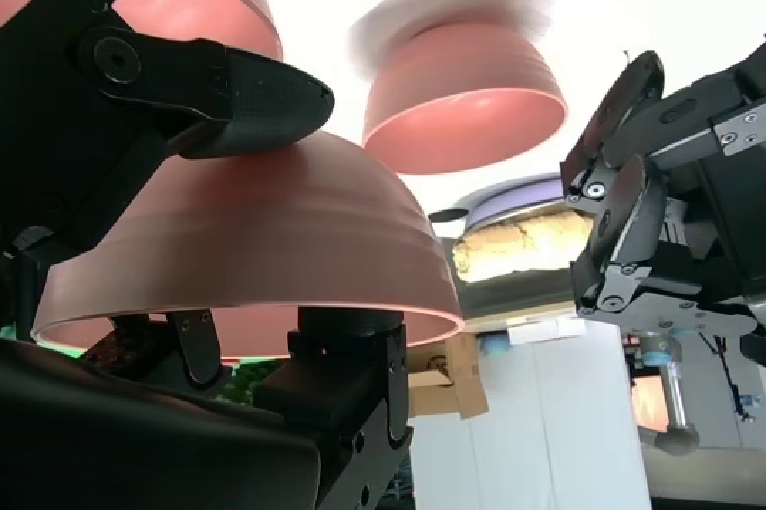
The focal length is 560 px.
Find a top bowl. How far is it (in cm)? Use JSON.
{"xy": [431, 94], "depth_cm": 28.5}
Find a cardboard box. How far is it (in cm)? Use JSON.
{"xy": [446, 385], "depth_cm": 204.2}
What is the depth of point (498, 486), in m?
2.11
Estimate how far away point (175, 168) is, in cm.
11.9
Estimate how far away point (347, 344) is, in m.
0.14
